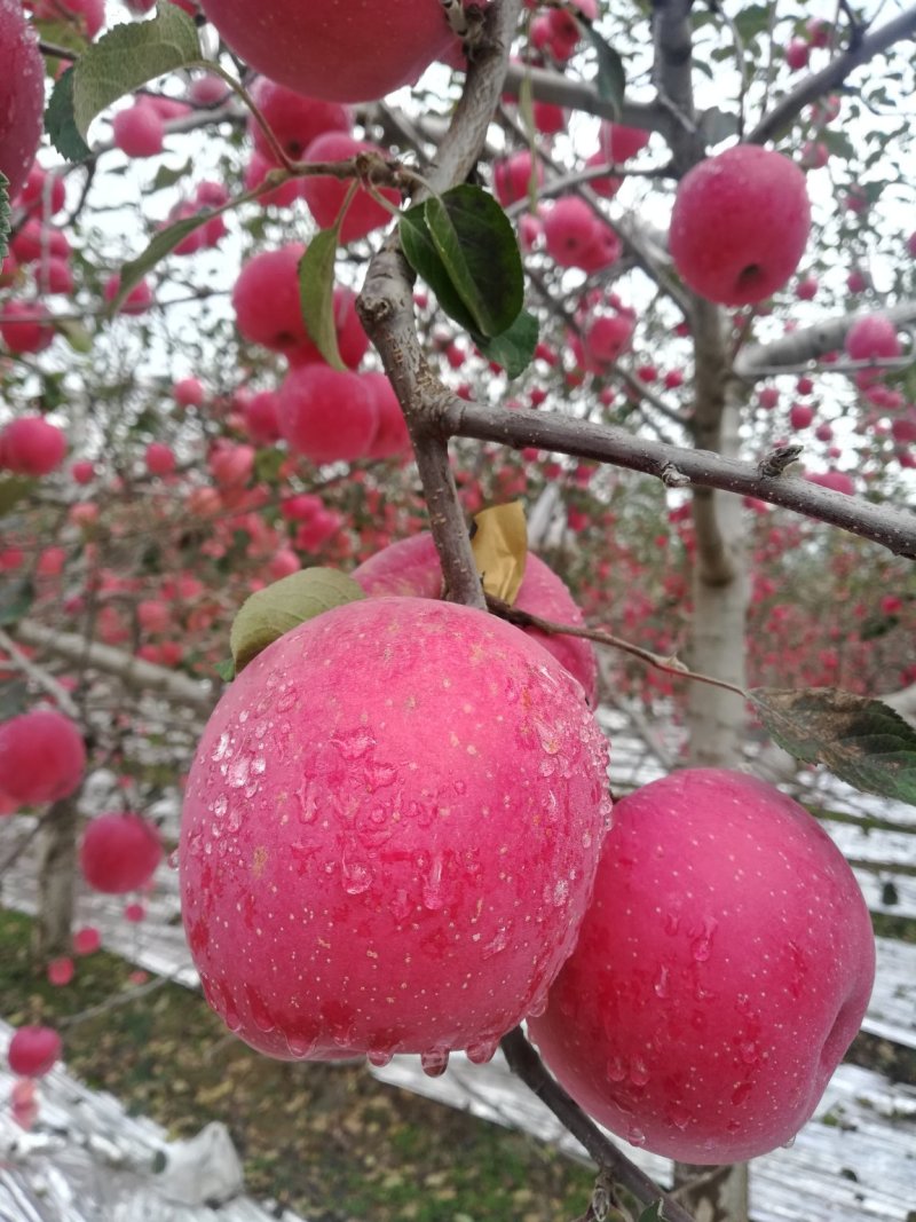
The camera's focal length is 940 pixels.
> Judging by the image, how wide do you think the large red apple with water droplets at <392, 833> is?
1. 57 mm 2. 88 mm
2. 88 mm
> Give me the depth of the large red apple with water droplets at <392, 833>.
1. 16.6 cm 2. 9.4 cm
1. 16.6 cm
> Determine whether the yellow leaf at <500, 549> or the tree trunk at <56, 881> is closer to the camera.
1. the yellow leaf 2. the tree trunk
1. the yellow leaf
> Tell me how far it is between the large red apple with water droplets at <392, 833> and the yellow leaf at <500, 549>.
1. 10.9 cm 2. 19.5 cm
1. 10.9 cm
